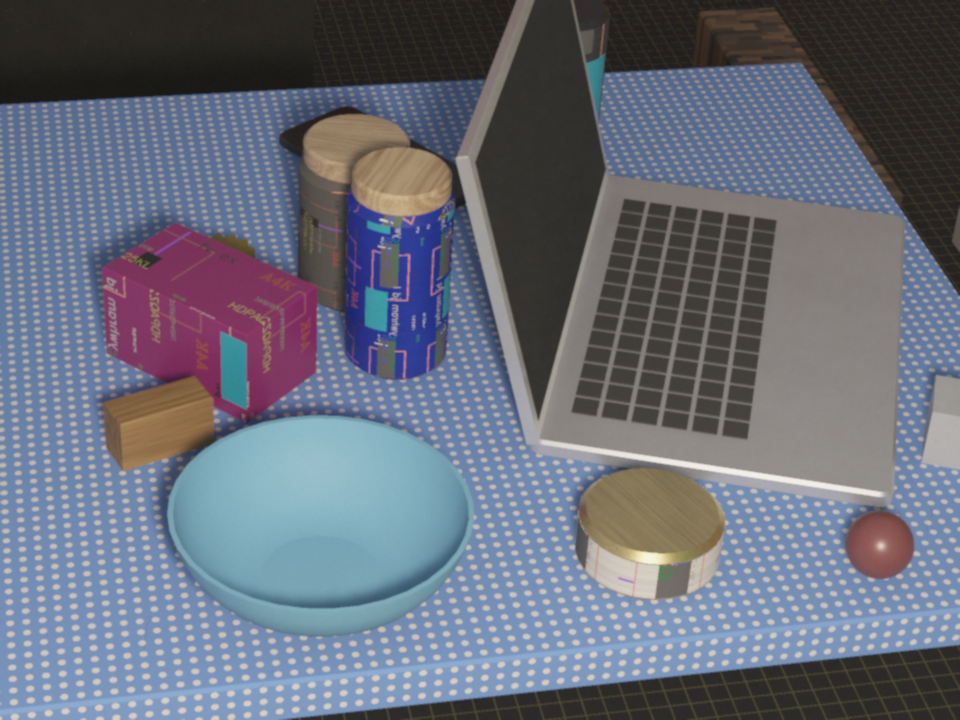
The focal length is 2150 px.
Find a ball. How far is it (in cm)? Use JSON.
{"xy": [879, 544], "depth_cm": 123.0}
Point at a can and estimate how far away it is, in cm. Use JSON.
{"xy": [649, 534], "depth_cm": 122.2}
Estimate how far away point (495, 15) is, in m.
3.799
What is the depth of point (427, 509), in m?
1.245
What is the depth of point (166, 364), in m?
1.361
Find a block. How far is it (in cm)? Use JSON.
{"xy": [159, 423], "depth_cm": 129.1}
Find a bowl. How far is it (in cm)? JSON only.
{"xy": [320, 523], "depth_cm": 126.0}
